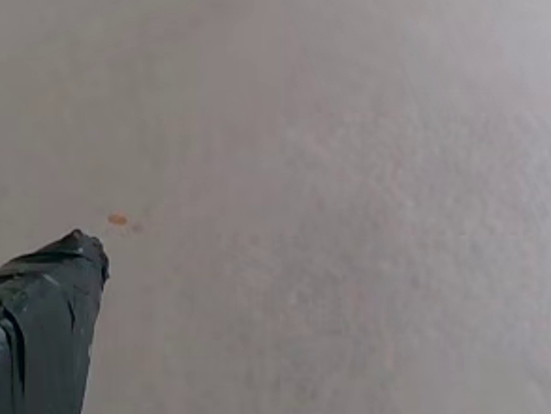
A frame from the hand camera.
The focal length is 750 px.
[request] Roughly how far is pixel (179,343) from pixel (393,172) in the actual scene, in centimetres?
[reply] About 7.3 centimetres.
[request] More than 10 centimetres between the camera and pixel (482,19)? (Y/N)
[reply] Y
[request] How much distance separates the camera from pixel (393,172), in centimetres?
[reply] About 18.8 centimetres.
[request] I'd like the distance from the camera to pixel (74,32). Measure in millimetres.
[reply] 193 millimetres, roughly.
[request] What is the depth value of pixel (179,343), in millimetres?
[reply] Depth: 147 millimetres.
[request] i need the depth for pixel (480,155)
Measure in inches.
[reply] I'd say 7.8 inches.
